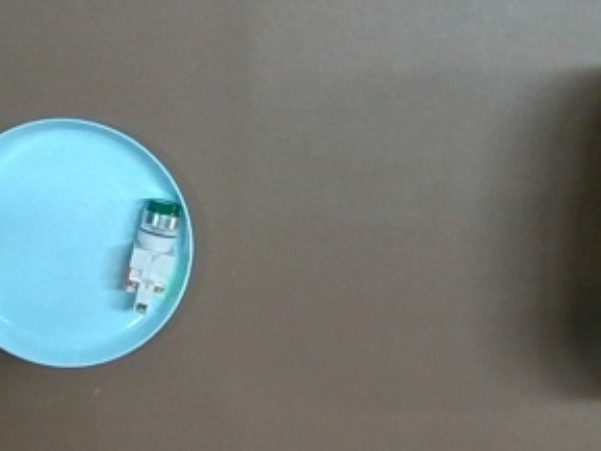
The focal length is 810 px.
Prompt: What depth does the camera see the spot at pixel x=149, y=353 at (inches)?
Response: 24.1

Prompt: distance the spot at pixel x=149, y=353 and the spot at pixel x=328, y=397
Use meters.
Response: 0.144

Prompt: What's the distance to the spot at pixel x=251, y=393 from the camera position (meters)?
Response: 0.629

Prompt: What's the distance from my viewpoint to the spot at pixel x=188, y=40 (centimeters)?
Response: 57.0

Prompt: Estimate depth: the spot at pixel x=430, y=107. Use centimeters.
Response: 60.4

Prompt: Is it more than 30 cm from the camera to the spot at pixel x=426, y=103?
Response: Yes.

